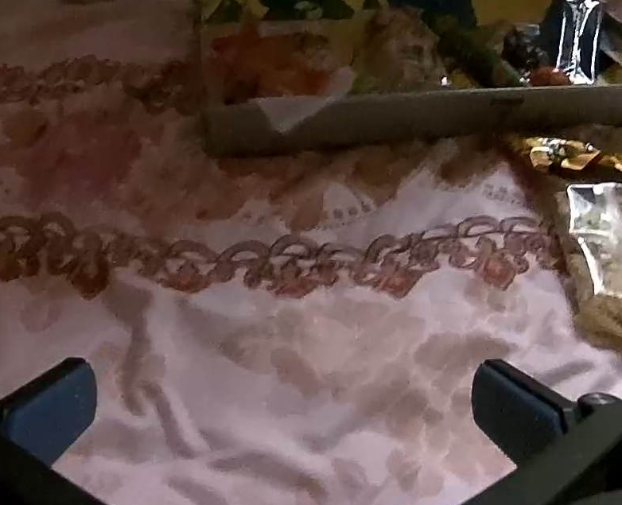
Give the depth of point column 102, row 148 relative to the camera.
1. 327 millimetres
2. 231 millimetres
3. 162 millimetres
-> 1
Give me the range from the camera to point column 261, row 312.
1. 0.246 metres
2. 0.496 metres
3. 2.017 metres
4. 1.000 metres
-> 1
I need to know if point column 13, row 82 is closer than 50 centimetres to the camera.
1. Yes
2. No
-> 1
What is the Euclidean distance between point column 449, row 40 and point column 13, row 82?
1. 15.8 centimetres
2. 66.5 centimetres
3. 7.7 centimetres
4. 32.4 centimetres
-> 4
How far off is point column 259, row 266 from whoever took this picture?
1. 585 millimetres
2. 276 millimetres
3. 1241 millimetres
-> 2
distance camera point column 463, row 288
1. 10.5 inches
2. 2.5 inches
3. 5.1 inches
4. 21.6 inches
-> 1
